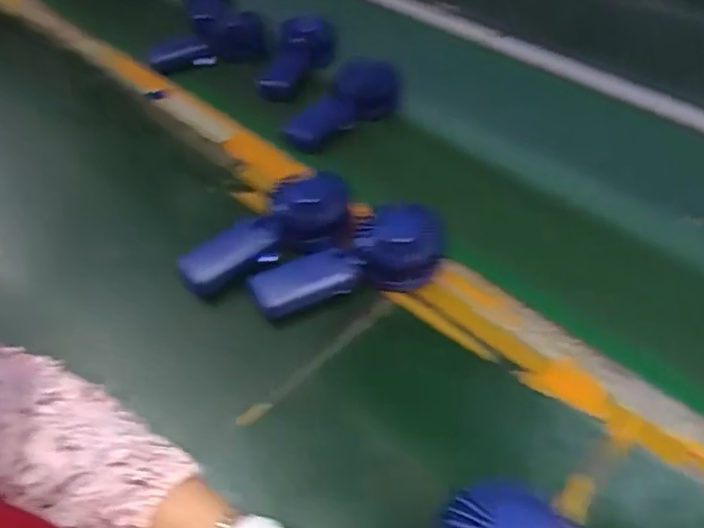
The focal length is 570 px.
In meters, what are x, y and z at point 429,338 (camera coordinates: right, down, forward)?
(0.068, 0.065, 0.501)

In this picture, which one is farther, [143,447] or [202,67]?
[202,67]

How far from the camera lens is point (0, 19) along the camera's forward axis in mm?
862

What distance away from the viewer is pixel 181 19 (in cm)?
87.6

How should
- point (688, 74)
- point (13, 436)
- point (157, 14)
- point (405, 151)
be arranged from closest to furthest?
1. point (13, 436)
2. point (405, 151)
3. point (157, 14)
4. point (688, 74)

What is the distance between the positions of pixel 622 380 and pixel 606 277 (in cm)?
12.2

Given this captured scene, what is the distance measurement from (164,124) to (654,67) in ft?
3.599

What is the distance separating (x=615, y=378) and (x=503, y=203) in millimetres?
228

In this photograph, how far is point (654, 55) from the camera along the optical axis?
1.249 metres

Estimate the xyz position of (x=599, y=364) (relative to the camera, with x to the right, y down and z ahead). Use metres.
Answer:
(0.206, 0.084, 0.477)

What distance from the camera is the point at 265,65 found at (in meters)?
0.790

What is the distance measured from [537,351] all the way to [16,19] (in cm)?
87.6

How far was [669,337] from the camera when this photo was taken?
1.723 ft

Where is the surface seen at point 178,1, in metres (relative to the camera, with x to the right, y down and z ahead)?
(-0.276, -0.418, 0.912)

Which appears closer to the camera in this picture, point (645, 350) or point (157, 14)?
point (645, 350)

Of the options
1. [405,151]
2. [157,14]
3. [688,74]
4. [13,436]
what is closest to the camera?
[13,436]

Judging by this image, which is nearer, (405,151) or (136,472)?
(136,472)

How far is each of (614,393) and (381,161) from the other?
0.357m

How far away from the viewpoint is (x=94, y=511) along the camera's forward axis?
33.3 centimetres

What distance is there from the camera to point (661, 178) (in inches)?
29.20

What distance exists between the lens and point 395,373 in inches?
19.41

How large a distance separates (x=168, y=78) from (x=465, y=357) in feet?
1.783

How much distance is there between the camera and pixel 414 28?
0.893 m
